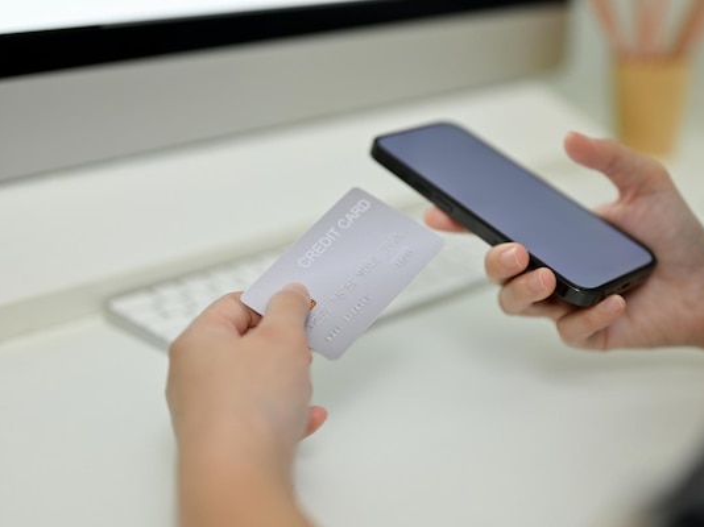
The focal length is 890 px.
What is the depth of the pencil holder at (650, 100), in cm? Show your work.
Opposite edges: (650, 57), (651, 155)
Physical size ≈ 9.7 cm
Apparent size = √((651 − 650)² + (155 − 57)²) = 98 px
Distance = focal length × physical size ÷ apparent size = 890 × 9.7 ÷ 98 = 88.1 cm
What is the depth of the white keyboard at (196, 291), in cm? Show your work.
Opposite edges: (109, 315), (482, 262)
Physical size ≈ 23.5 cm
Apparent size = √((482 − 109)² + (315 − 262)²) = 377 px
Distance = focal length × physical size ÷ apparent size = 890 × 23.5 ÷ 377 = 55.5 cm
